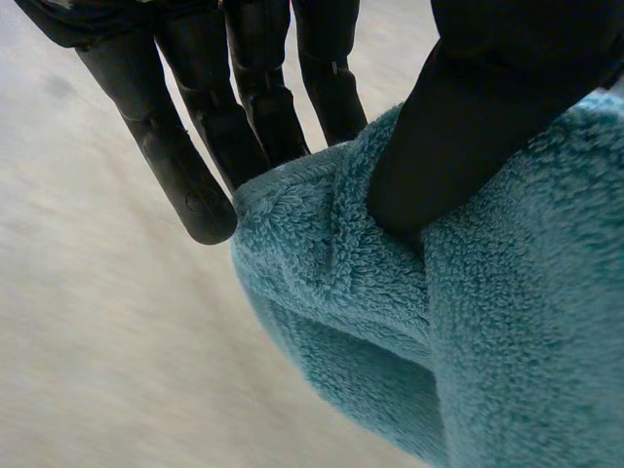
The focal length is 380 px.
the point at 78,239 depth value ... 61.0 centimetres
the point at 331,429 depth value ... 56.4 centimetres
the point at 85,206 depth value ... 63.8 centimetres
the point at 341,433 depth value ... 56.5 centimetres
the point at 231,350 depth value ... 58.3 centimetres
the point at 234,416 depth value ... 54.3 centimetres
